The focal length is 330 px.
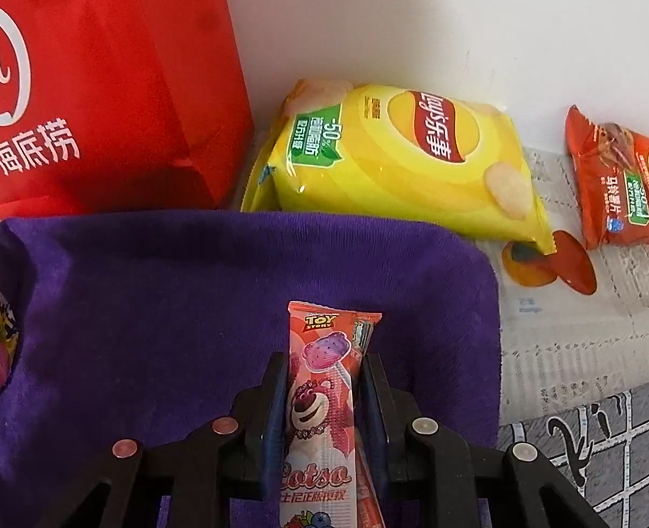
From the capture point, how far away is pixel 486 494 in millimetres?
61

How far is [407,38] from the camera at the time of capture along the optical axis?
0.190 meters

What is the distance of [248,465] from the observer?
6.6cm

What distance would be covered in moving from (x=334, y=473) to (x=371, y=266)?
100 mm

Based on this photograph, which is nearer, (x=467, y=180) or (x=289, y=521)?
(x=289, y=521)

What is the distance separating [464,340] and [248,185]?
136 mm

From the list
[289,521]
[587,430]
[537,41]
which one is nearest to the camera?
[289,521]

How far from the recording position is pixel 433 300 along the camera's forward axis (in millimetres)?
145

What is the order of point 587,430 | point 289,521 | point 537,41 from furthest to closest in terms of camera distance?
point 537,41, point 587,430, point 289,521

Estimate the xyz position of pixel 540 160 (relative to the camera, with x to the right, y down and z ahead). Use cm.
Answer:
(19.2, -9.4, 24.1)

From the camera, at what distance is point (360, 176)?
0.168 metres

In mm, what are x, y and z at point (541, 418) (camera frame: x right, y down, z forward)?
(108, 75, 127)

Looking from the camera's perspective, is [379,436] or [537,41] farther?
[537,41]

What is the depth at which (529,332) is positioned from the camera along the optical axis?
6.27 inches

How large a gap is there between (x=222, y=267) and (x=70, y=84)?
4.96 inches

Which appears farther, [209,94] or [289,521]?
[209,94]

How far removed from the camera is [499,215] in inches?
6.68

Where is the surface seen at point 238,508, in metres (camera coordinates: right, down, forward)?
(-0.038, 0.106, 0.113)

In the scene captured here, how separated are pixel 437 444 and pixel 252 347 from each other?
10.6 centimetres

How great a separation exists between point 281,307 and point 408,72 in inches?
7.48

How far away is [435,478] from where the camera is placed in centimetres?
5.8

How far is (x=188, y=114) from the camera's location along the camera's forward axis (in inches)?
5.42

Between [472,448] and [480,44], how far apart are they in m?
0.248
